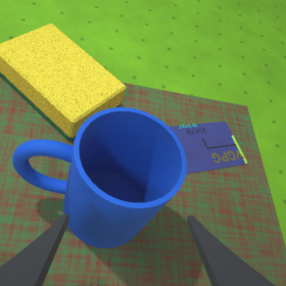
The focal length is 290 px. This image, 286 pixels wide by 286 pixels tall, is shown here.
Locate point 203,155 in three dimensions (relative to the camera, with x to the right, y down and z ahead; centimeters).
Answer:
(5.9, 1.3, 29.4)

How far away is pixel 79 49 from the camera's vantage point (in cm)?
28.0

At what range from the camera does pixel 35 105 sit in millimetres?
261

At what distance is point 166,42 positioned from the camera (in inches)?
14.96

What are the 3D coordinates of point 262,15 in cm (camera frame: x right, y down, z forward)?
(18.9, -20.3, 49.1)

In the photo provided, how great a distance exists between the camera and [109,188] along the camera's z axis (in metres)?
0.240

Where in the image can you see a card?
[208,146]

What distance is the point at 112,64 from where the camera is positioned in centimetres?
32.9

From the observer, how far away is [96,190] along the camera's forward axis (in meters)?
0.149

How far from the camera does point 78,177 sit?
15.6cm

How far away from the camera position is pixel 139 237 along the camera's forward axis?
229 millimetres

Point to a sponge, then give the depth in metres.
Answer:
[57,78], 0.253 metres

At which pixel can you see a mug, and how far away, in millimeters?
[118,167], 243 millimeters
